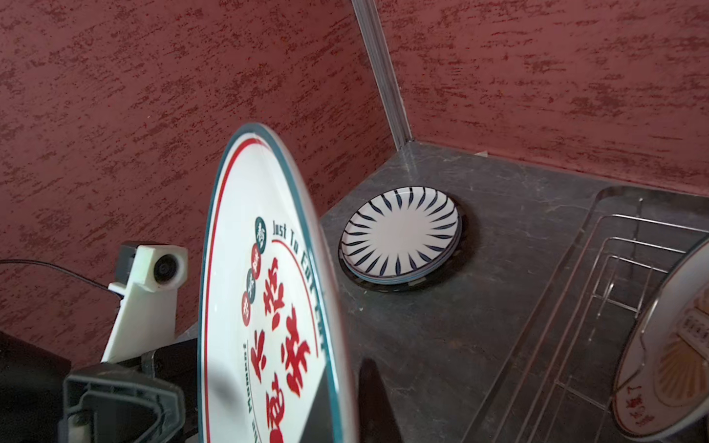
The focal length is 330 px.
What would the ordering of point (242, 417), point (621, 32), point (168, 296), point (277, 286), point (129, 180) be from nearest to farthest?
point (277, 286)
point (242, 417)
point (168, 296)
point (621, 32)
point (129, 180)

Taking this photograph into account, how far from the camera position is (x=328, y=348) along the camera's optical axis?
0.239ft

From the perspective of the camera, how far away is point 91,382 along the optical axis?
0.192 meters

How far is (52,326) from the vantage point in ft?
1.771

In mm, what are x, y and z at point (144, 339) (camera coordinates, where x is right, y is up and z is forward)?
(-158, -81, 249)

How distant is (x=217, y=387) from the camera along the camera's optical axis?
0.211 meters

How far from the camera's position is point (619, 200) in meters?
0.492

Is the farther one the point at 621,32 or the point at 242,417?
the point at 621,32

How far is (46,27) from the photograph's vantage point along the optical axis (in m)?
0.420

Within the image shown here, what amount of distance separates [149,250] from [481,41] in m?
0.583

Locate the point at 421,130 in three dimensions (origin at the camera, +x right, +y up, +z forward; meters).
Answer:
(0.169, 0.220, 0.832)

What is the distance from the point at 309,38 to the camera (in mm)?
650

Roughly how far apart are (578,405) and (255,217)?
0.363 m

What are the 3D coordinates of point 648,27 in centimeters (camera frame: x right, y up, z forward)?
(35.6, 22.1, 39.3)

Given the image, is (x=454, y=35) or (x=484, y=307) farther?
(x=454, y=35)

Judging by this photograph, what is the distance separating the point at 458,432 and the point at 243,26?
25.69 inches

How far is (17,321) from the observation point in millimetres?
510

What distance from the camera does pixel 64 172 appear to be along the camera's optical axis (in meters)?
0.483

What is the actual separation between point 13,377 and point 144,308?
0.091 metres

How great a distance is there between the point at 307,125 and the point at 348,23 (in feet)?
0.749

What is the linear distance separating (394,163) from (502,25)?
0.349 m

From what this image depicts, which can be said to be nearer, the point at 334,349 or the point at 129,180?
the point at 334,349

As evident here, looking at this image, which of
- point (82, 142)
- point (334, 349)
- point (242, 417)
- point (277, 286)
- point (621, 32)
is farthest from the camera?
point (82, 142)
